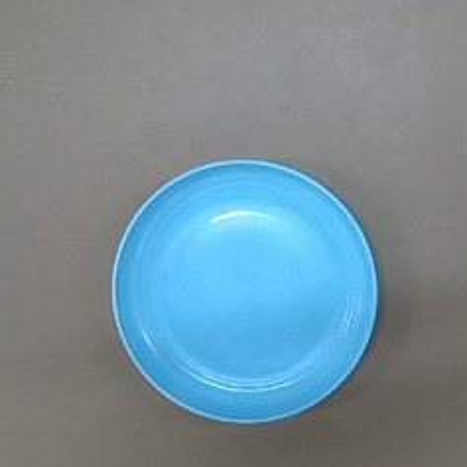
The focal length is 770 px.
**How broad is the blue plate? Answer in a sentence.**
The real width of the blue plate is roughly 19.6 cm.

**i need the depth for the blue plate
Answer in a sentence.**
The image puts the blue plate at a depth of 58.4 cm.

